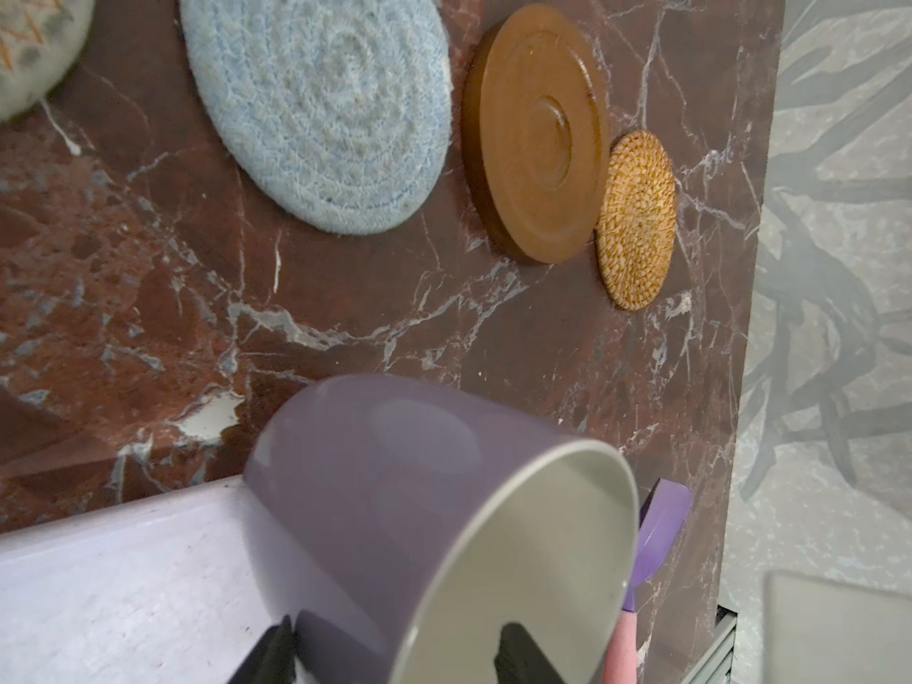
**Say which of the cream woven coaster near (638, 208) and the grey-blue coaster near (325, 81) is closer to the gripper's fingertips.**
The grey-blue coaster — that one's closer.

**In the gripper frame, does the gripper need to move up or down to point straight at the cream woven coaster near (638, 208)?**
Shift up.

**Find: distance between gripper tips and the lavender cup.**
About 3.7 cm.

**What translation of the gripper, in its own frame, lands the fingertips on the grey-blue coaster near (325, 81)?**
It's 2.2 cm left, 10.9 cm up and 12.0 cm forward in the gripper's frame.

